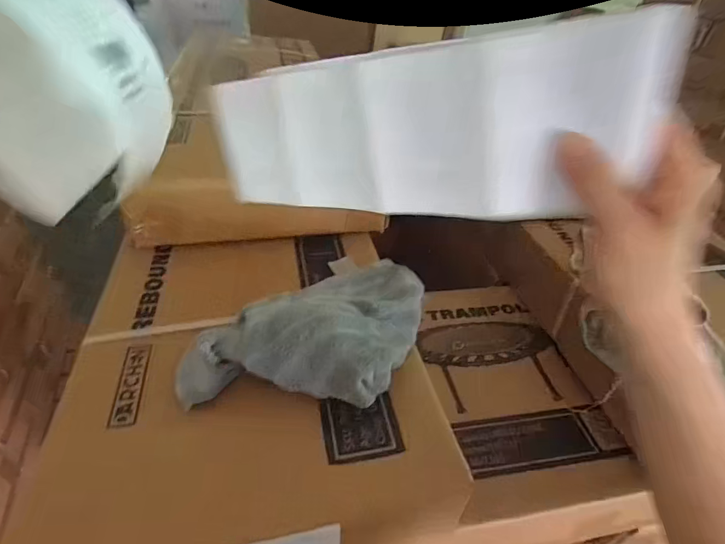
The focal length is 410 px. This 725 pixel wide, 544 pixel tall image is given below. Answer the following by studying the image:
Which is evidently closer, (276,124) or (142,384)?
(276,124)

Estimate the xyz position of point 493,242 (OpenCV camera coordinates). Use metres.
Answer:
(0.236, -0.053, 0.736)

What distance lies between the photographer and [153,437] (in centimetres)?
33.0

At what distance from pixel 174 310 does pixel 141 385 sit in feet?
0.317

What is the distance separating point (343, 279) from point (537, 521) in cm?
33.8

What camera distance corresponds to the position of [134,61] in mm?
218

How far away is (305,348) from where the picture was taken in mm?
335

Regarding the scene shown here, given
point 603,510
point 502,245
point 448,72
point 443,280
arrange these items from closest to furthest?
point 448,72 → point 603,510 → point 502,245 → point 443,280

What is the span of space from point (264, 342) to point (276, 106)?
19.1 centimetres

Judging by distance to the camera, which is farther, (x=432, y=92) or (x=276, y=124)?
(x=276, y=124)

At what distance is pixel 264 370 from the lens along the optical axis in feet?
1.118

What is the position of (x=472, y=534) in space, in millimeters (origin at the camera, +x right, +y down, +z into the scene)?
(124, 293, 458)

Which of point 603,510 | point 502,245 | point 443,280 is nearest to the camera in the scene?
point 603,510

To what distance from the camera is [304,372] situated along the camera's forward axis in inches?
13.12

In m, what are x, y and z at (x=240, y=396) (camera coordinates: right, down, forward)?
(-0.108, 0.110, 0.361)

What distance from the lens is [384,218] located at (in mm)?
570

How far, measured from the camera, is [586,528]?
1.430 ft

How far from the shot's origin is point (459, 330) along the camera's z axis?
57.8 cm

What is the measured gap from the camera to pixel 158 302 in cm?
44.3

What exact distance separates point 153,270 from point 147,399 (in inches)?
7.15

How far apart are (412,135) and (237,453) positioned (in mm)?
293

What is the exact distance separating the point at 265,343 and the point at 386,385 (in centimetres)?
10.7

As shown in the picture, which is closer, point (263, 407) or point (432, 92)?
point (432, 92)
